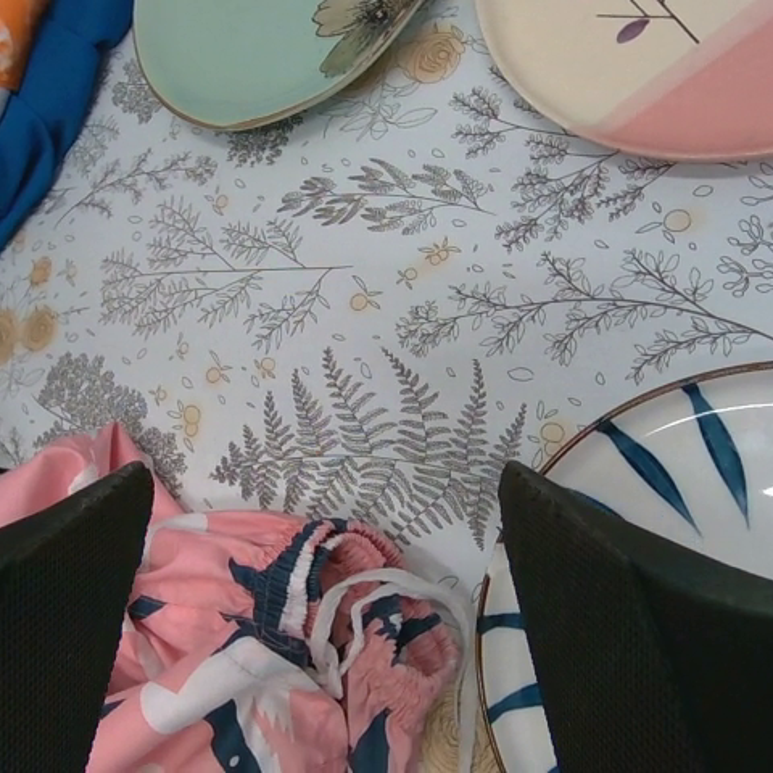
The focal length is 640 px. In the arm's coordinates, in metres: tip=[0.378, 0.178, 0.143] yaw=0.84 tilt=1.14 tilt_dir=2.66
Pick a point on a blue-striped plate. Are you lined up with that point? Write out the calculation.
Blue-striped plate: at (723, 459)
Spot straight below the gripper: (471, 496)
Gap right in the picture ≈ 0.090 m
Gap up in the picture ≈ 0.010 m
Picture right, in the arm's axes = (cos(yaw), sin(yaw)) = (cos(0.84), sin(0.84)) = (0.667, 0.745)
Picture up, in the arm's axes = (-sin(yaw), cos(yaw)) = (-0.745, 0.667)
Move = gap right × picture right + gap up × picture up = 0.090 × (0.667, 0.745) + 0.010 × (-0.745, 0.667) = (0.053, 0.074) m
New position = tip + move = (0.378, 0.178) + (0.053, 0.074) = (0.431, 0.252) m
Length of the move = √(0.053² + 0.074²) = 0.091 m
Lined up (within 0.02 m)? 0.091 ≥ 0.02, so no
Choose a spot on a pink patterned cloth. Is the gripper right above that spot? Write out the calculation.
Pink patterned cloth: at (216, 680)
Spot straight below the gripper: (471, 496)
Gap right in the picture ≈ -0.069 m
Gap up in the picture ≈ -0.064 m
Picture right, in the arm's axes = (cos(yaw), sin(yaw)) = (cos(0.84), sin(0.84)) = (0.667, 0.745)
Picture up, in the arm's axes = (-sin(yaw), cos(yaw)) = (-0.745, 0.667)
Move = gap right × picture right + gap up × picture up = -0.069 × (0.667, 0.745) + (-0.064) × (-0.745, 0.667) = (0.002, -0.094) m
New position = tip + move = (0.378, 0.178) + (0.002, -0.094) = (0.380, 0.084) m
Length of the move = √(0.002² + (-0.094)²) = 0.094 m
Lined up (within 0.02 m)? 0.094 ≥ 0.02, so no
